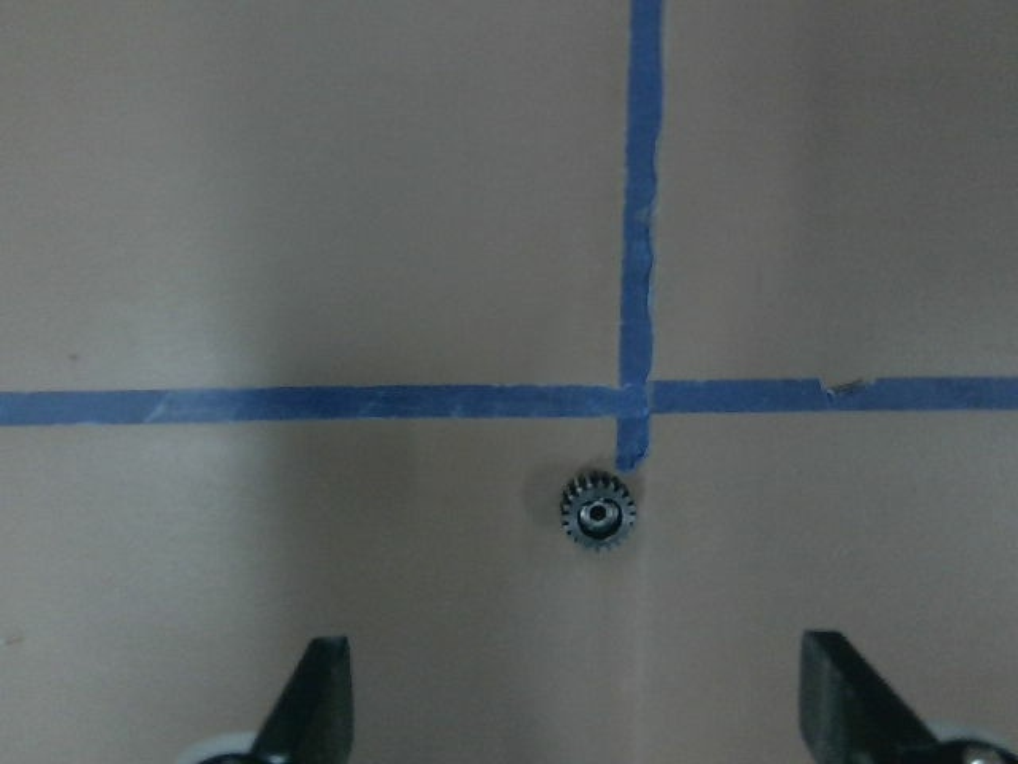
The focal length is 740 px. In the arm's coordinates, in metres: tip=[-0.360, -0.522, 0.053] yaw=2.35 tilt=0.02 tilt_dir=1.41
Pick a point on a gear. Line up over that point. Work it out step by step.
Gear: at (598, 508)
Where the gripper would land: (553, 545)
Error right in the image ≈ 0.013 m
Error up in the image ≈ 0.013 m
Image right, in the arm's axes = (cos(yaw), sin(yaw)) = (cos(2.35), sin(2.35)) = (-0.703, 0.711)
Image up, in the arm's axes = (-sin(yaw), cos(yaw)) = (-0.711, -0.703)
Move = error right × image right + error up × image up = 0.013 × (-0.703, 0.711) + 0.013 × (-0.711, -0.703) = (-0.018, 0.000) m
Target = tip + move = (-0.360, -0.522) + (-0.018, 0.000) = (-0.378, -0.522) m
Length of the move = √((-0.018)² + 0.000²) = 0.018 m
Lined up before the move (within 0.02 m)? 0.018 < 0.02, so yes
